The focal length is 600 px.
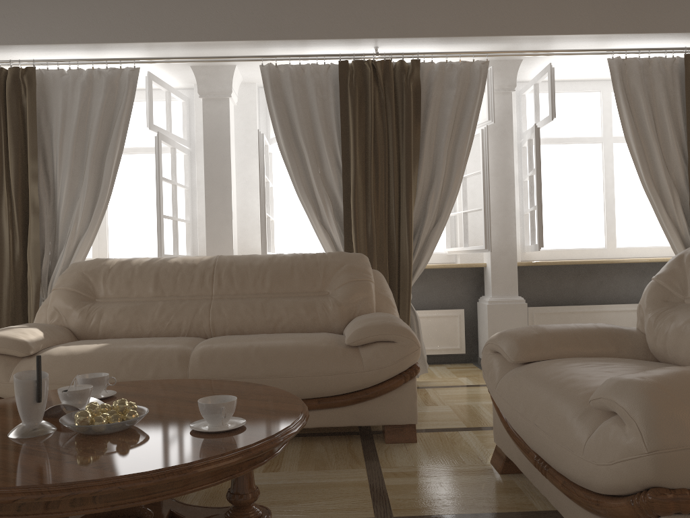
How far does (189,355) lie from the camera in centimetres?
272

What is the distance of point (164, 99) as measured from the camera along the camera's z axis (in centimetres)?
490

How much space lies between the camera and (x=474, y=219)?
4.84 metres

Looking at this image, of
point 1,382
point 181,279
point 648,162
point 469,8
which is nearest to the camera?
point 1,382

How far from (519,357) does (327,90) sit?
8.50 ft

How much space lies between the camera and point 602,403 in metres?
1.40

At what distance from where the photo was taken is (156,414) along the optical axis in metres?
1.78

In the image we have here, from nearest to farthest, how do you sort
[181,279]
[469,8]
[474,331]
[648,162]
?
[181,279], [469,8], [648,162], [474,331]

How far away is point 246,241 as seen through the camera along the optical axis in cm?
479

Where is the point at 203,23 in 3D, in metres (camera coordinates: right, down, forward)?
(-0.92, -1.53, 3.90)

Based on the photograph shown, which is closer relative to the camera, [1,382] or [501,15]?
[1,382]

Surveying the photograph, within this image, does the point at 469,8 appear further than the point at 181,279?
Yes

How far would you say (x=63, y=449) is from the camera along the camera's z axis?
1.45 m

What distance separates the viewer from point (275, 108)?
4.07 meters

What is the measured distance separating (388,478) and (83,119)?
125 inches

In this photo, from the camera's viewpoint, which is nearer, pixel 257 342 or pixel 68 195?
pixel 257 342

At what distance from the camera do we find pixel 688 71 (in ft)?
13.4

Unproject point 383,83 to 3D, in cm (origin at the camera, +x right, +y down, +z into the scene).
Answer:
(26, -119, 406)

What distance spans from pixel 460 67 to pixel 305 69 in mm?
1065

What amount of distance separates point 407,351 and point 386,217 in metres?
1.54

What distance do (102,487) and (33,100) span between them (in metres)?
3.52

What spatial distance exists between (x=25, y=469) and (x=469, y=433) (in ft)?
6.70

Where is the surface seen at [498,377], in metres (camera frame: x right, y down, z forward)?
(0.57, 0.44, 2.21)
